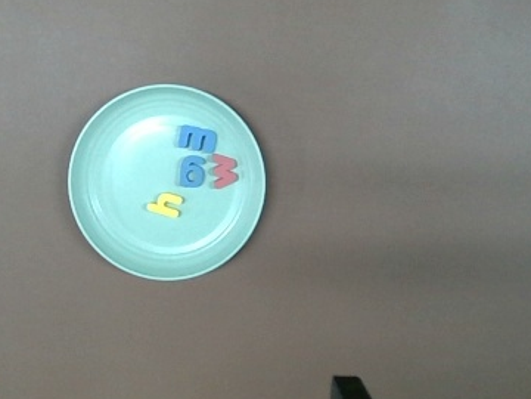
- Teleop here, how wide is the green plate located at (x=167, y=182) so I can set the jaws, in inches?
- 7.8 inches
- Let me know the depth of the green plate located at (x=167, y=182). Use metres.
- 0.599 metres
